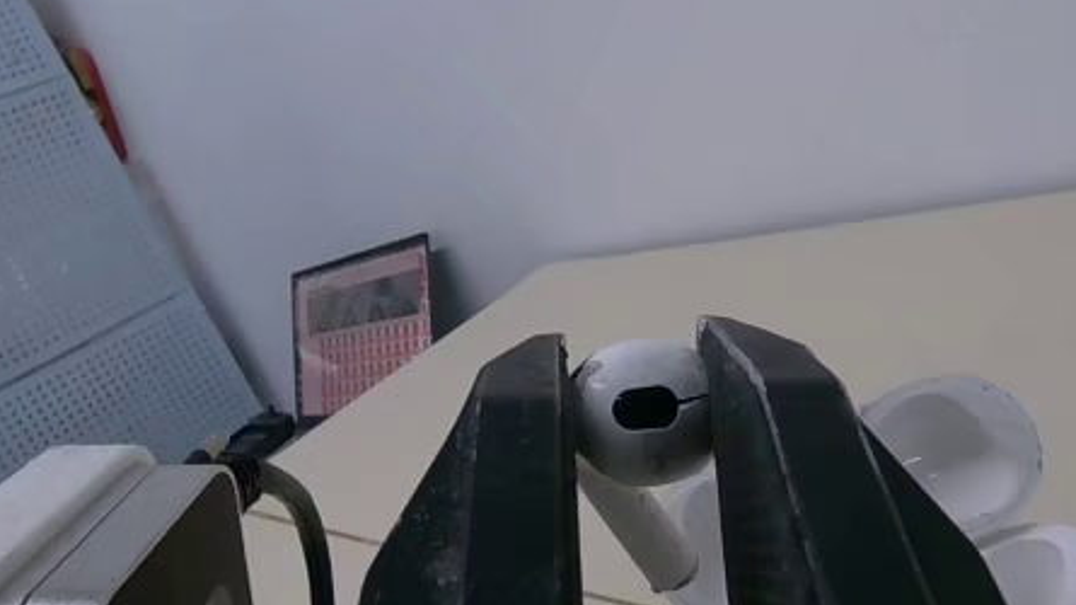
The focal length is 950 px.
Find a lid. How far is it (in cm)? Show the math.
Position in the image: (965, 436)
Edges: (914, 383), (1024, 502)
Size in pixels = sqrt((1024 - 914)^2 + (502 - 383)^2) = 162 px
Actual size ≈ 1.8 cm
Distance = focal length * actual size / size in pixels = 950 * 1.8 / 162 = 10.6 cm
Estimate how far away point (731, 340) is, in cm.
9.2
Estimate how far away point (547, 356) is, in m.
0.088
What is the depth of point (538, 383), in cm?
8.2
